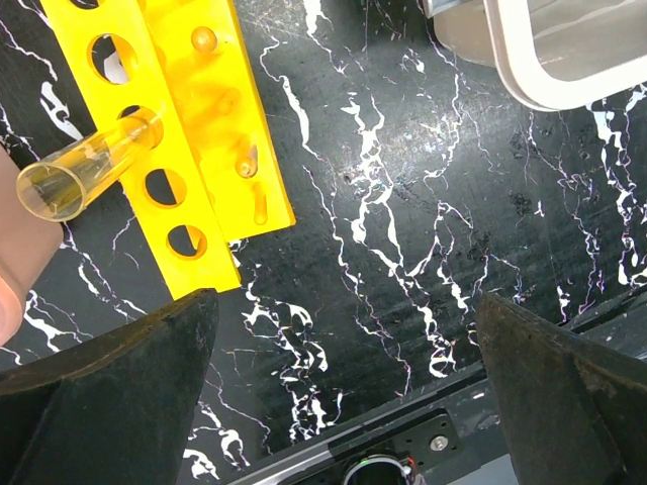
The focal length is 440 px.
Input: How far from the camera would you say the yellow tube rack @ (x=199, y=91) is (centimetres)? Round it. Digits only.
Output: 29
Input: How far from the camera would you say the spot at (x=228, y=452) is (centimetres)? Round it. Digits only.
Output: 43
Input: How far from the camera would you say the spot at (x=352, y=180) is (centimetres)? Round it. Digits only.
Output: 34
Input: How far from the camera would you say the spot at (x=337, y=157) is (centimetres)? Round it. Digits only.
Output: 33
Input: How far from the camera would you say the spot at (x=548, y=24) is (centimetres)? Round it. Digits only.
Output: 31
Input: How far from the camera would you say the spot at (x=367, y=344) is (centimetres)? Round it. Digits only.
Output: 40
